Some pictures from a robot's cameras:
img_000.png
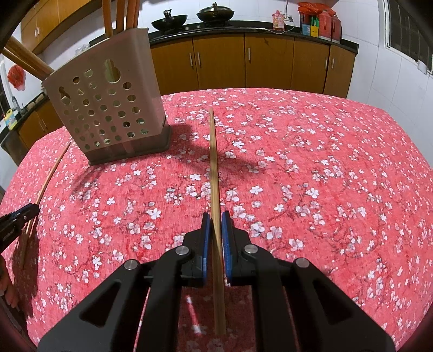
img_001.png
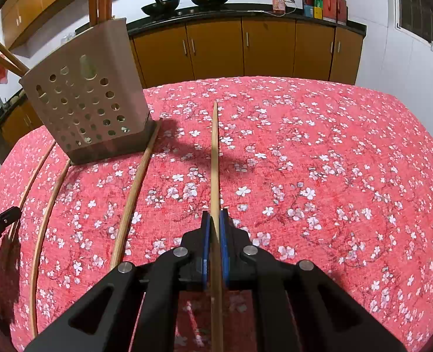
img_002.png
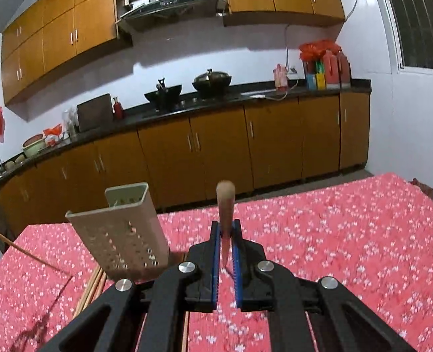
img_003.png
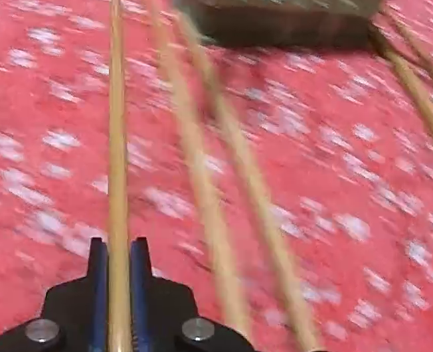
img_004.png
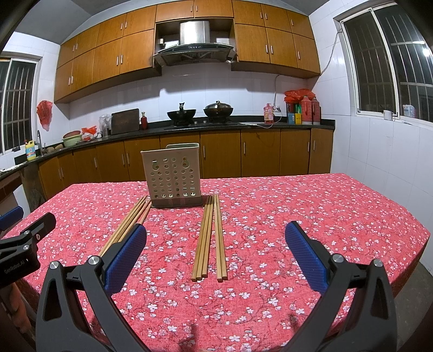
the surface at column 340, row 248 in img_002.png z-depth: 27.9 cm.
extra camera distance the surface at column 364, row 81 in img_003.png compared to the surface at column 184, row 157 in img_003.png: 6.9 cm.
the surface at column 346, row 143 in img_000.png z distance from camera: 18.4 cm.
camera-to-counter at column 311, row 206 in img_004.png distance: 36.3 cm.
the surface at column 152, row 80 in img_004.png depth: 177.8 cm.
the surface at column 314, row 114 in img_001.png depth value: 21.2 cm.
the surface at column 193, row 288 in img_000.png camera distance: 9.7 cm.
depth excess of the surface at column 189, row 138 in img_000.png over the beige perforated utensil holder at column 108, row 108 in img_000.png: 6.6 cm.
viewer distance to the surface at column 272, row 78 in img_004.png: 188.1 cm.
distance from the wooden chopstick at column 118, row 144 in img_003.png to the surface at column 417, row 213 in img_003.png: 14.3 cm.
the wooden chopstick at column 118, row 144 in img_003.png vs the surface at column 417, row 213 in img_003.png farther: The surface at column 417, row 213 in img_003.png.
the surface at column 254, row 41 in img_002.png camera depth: 163.3 cm.
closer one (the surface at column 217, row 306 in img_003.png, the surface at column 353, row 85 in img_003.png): The surface at column 217, row 306 in img_003.png.
